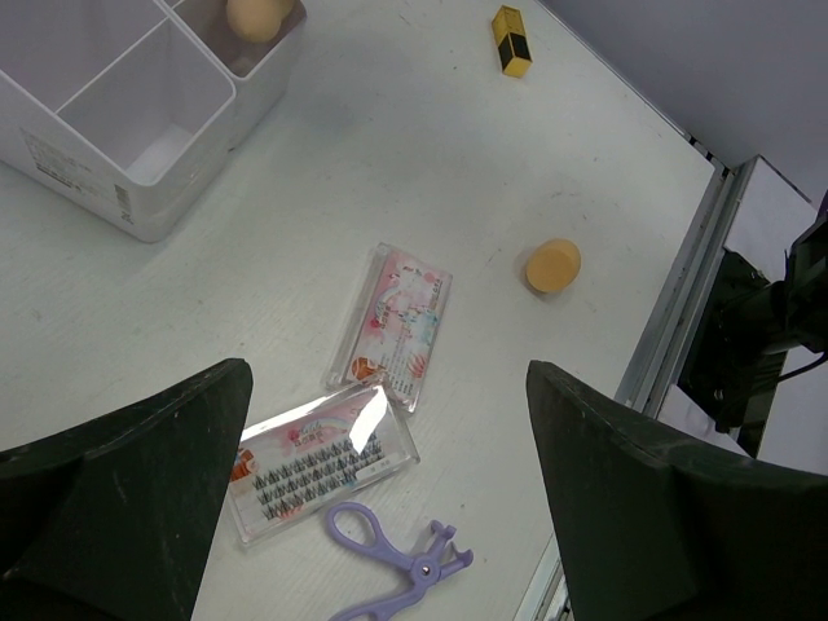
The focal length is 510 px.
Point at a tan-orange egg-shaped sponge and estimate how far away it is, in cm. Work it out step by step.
Position in the image: (553, 265)
Edge pixels: (527, 265), (580, 265)
Size in pixels = 580 - 527 = 53 px
Physical size ~ 4.2 cm
Distance = focal length * physical size / size in pixels = 510 * 4.2 / 53 = 40.4 cm
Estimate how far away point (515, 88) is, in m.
0.53
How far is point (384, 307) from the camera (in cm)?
36.3
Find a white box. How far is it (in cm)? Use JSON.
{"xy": [122, 110], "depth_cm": 29.5}
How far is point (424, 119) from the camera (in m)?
0.46
